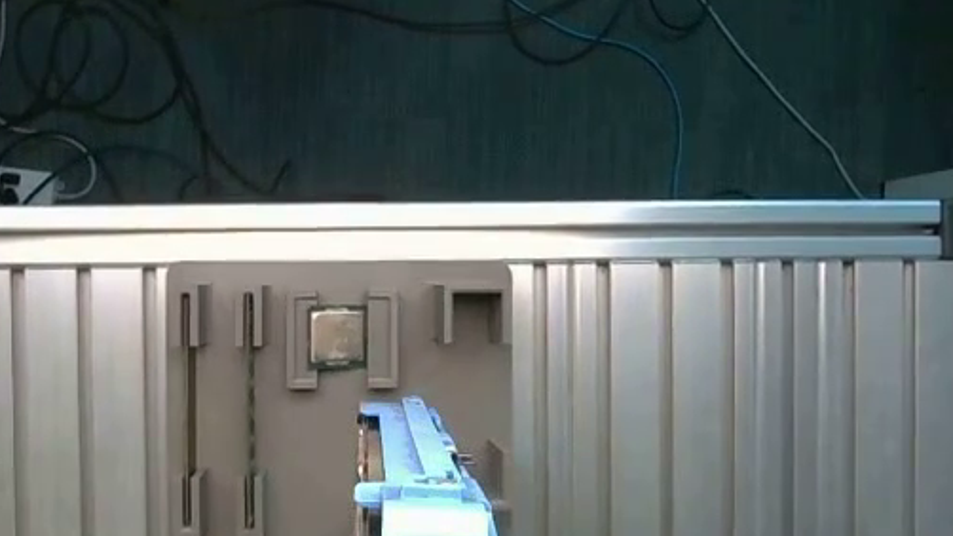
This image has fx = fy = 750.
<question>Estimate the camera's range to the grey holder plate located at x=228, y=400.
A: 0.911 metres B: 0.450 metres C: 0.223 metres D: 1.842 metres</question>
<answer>B: 0.450 metres</answer>
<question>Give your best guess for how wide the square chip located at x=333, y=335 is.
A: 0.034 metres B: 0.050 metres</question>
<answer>A: 0.034 metres</answer>
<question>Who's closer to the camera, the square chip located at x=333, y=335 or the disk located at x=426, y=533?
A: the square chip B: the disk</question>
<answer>B: the disk</answer>
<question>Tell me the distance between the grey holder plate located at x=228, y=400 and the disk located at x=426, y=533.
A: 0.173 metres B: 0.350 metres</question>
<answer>B: 0.350 metres</answer>
